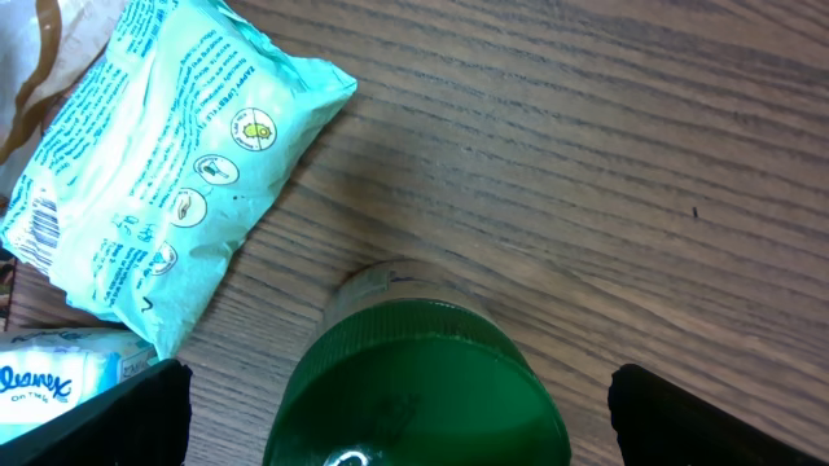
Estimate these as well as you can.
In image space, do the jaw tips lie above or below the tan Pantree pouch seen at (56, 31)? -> The jaw tips appear below the tan Pantree pouch seen at (56, 31) in the picture.
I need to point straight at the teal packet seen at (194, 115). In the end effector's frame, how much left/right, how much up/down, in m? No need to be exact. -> Move 0.06 meters left and 0.05 meters up.
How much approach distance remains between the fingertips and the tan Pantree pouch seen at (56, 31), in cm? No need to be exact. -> I'd say 8 centimeters.
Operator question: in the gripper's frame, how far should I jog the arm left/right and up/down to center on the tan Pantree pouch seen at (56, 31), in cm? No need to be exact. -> You'd move 12 centimeters left and 7 centimeters up.
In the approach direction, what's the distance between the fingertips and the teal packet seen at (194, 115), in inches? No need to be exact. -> Looks like 2 inches.
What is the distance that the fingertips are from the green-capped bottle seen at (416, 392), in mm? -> 13 millimeters in a straight line.
